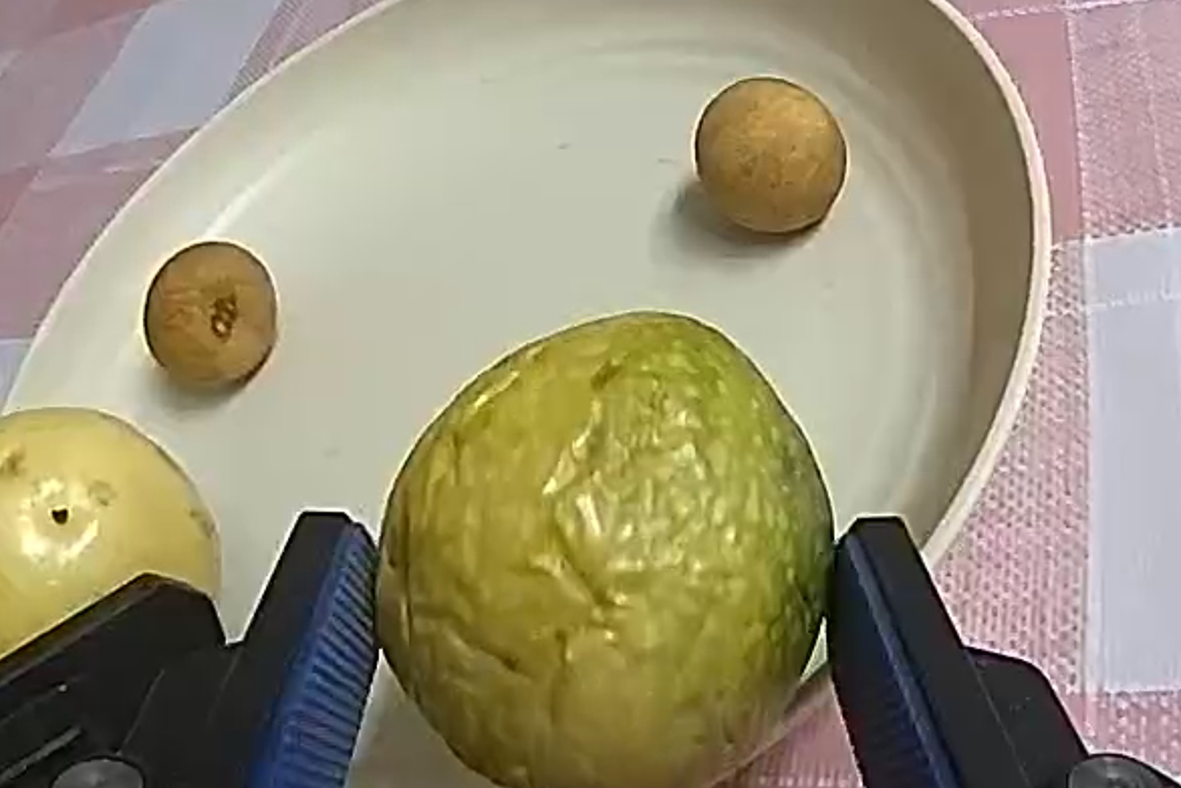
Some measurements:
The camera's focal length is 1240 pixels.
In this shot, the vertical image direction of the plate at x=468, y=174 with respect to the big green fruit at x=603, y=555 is up.
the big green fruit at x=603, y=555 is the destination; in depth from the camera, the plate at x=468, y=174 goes closer
